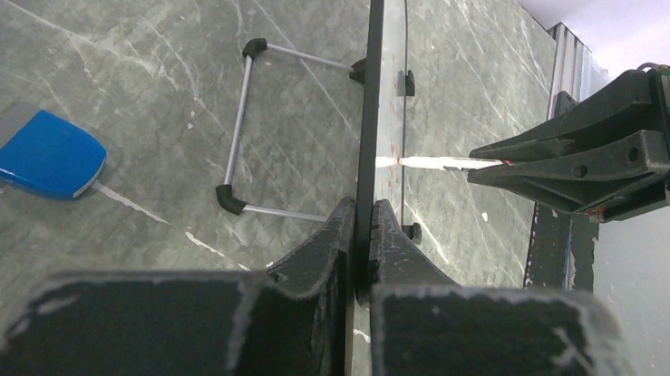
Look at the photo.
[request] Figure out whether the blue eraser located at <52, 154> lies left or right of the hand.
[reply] Left.
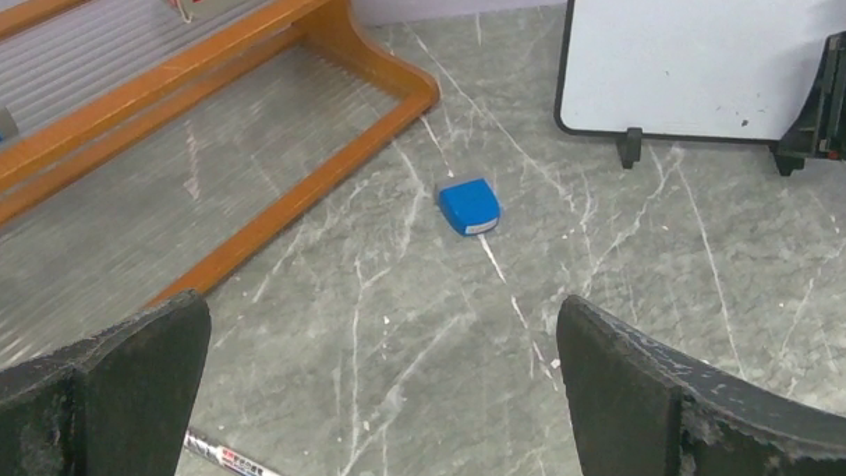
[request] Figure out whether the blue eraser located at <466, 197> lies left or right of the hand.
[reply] Right.
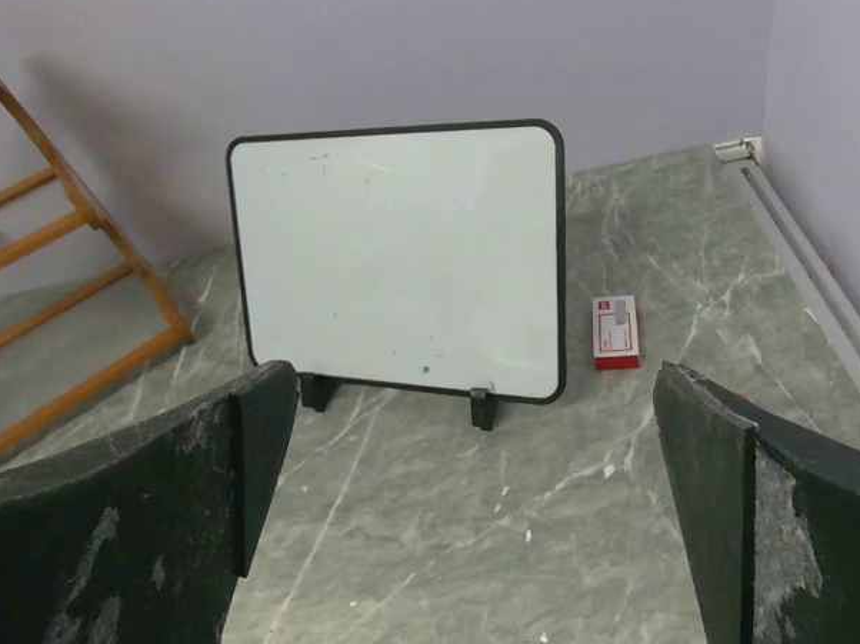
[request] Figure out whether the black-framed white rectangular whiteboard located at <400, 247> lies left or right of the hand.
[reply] Left.
